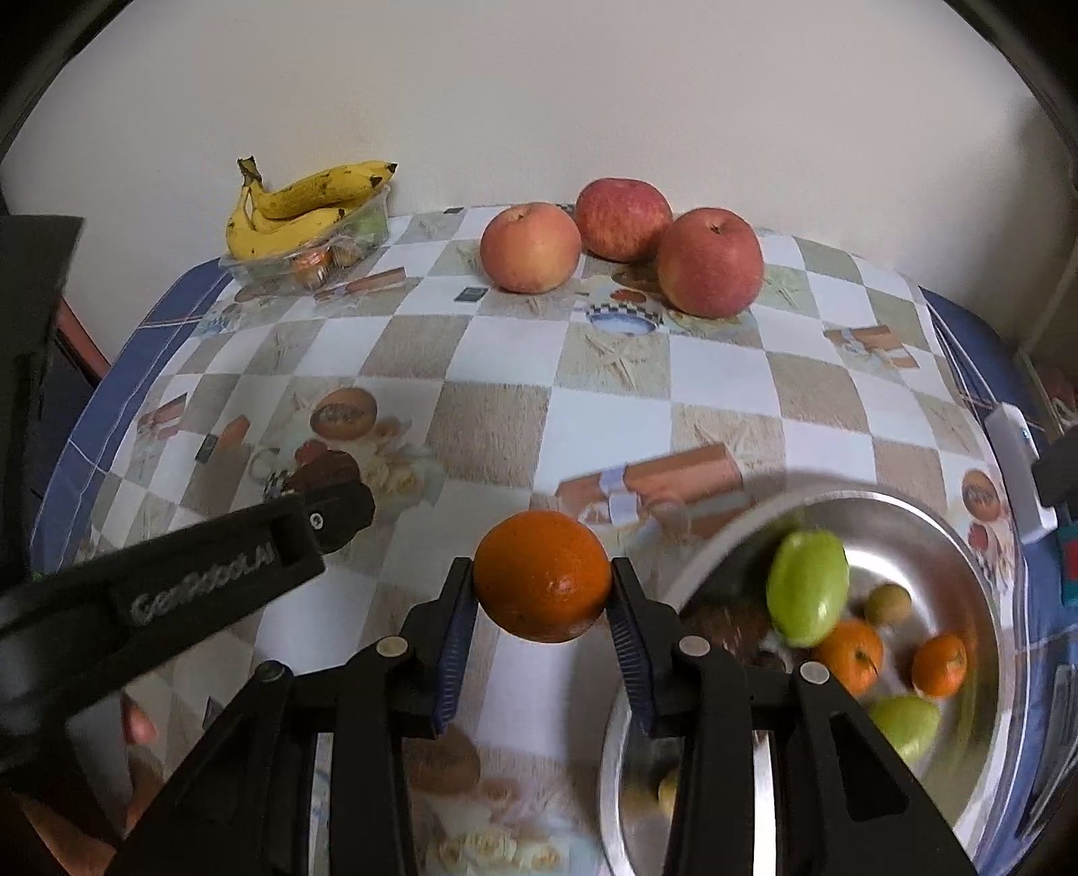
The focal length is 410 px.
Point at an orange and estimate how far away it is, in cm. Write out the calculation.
Location: (540, 573)
Edge pixels: (473, 576), (610, 576)
Apparent size = 610 − 473 = 137 px
Physical size ≈ 3.7 cm
Distance from the camera = focal length × physical size ÷ apparent size = 410 × 3.7 ÷ 137 = 11.1 cm
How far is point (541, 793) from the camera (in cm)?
13.6
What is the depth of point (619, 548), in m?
0.191
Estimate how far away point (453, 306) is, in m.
0.288
